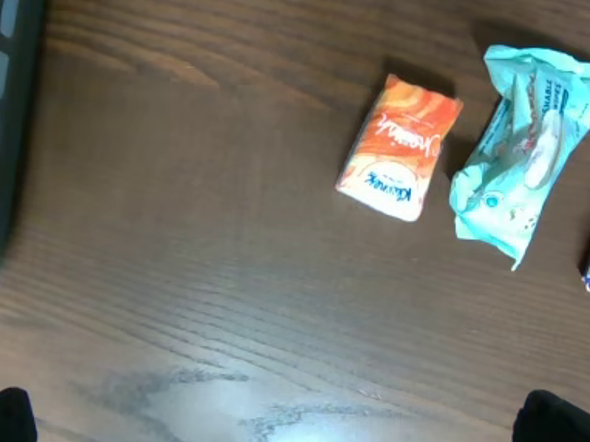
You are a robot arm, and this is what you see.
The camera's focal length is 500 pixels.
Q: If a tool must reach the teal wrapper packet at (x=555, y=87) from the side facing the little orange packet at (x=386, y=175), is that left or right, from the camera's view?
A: left
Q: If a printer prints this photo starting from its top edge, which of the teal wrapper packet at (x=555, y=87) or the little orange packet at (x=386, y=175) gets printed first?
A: the teal wrapper packet
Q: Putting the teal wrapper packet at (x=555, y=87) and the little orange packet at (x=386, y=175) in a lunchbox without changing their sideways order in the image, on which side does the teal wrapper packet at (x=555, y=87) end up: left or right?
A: right
